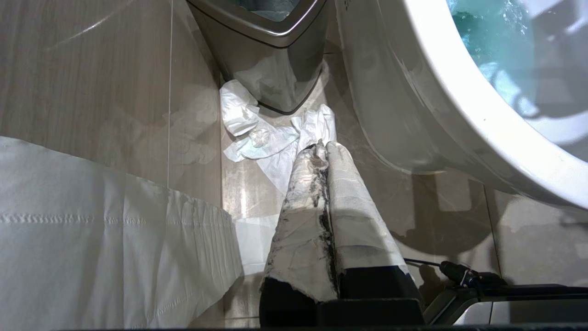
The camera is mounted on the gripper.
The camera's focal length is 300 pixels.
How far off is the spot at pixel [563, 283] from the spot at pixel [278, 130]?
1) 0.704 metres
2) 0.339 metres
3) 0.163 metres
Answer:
1
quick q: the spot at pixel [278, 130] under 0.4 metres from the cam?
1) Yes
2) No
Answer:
2
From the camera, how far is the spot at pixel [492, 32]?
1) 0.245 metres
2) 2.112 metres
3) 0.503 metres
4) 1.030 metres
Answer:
3
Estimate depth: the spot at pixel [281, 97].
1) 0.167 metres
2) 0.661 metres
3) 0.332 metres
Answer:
2
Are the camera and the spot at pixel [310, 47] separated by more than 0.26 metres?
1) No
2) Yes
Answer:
2
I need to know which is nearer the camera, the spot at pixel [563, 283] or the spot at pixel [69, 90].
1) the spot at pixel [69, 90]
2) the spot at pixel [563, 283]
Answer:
1
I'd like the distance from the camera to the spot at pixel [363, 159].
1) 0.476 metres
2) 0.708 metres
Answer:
2
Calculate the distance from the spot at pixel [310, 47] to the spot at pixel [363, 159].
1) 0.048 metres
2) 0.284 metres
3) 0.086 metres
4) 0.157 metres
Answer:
2
